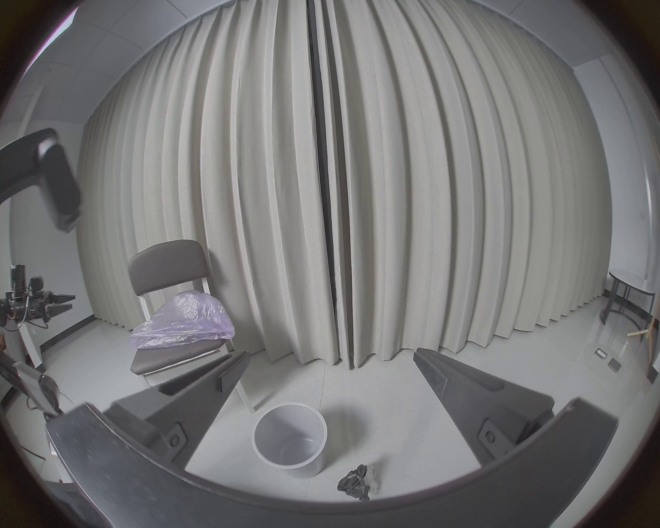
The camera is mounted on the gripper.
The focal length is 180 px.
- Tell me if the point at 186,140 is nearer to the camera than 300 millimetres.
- No
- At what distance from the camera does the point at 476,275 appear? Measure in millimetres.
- 759 millimetres
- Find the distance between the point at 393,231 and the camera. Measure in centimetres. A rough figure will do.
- 76 centimetres
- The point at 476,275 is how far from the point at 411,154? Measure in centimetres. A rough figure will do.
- 69 centimetres
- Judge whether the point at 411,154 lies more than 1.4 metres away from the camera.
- No
